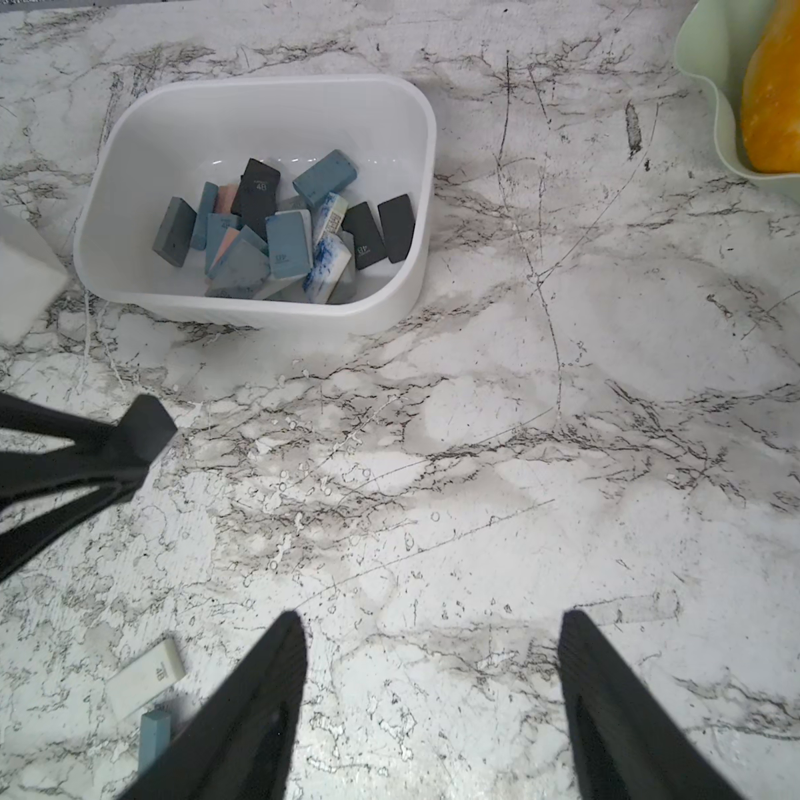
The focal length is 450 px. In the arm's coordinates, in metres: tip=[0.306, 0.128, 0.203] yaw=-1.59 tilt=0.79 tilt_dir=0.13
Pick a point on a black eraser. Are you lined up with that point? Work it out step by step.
Black eraser: at (369, 245)
Going straight down, the gripper lands at: (483, 580)
Offset right in the image ≈ -0.080 m
Offset up in the image ≈ 0.217 m
Image right, in the arm's axes = (cos(yaw), sin(yaw)) = (cos(-1.59), sin(-1.59)) = (-0.019, -1.000)
Image up, in the arm's axes = (-sin(yaw), cos(yaw)) = (1.000, -0.019)
Move = offset right × image right + offset up × image up = -0.080 × (-0.019, -1.000) + 0.217 × (1.000, -0.019) = (0.219, 0.076) m
Target = tip + move = (0.306, 0.128) + (0.219, 0.076) = (0.525, 0.204) m
Distance to move = √(0.219² + 0.076²) = 0.232 m
Lined up (within 0.02 m)? 0.232 ≥ 0.02, so no
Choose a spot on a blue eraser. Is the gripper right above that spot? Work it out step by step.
Blue eraser: at (333, 173)
Going straight down, the gripper lands at: (483, 580)
Offset right in the image ≈ -0.110 m
Offset up in the image ≈ 0.276 m
Image right, in the arm's axes = (cos(yaw), sin(yaw)) = (cos(-1.59), sin(-1.59)) = (-0.019, -1.000)
Image up, in the arm's axes = (-sin(yaw), cos(yaw)) = (1.000, -0.019)
Move = offset right × image right + offset up × image up = -0.110 × (-0.019, -1.000) + 0.276 × (1.000, -0.019) = (0.278, 0.105) m
Target = tip + move = (0.306, 0.128) + (0.278, 0.105) = (0.584, 0.233) m
Distance to move = √(0.278² + 0.105²) = 0.297 m
Lined up (within 0.02 m)? 0.297 ≥ 0.02, so no
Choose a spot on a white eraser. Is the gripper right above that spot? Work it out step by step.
White eraser: at (155, 671)
Going straight down, the gripper lands at: (483, 580)
Offset right in the image ≈ -0.210 m
Offset up in the image ≈ -0.055 m
Image right, in the arm's axes = (cos(yaw), sin(yaw)) = (cos(-1.59), sin(-1.59)) = (-0.019, -1.000)
Image up, in the arm's axes = (-sin(yaw), cos(yaw)) = (1.000, -0.019)
Move = offset right × image right + offset up × image up = -0.210 × (-0.019, -1.000) + (-0.055) × (1.000, -0.019) = (-0.051, 0.211) m
Target = tip + move = (0.306, 0.128) + (-0.051, 0.211) = (0.255, 0.339) m
Distance to move = √((-0.051)² + 0.211²) = 0.217 m
Lined up (within 0.02 m)? 0.217 ≥ 0.02, so no
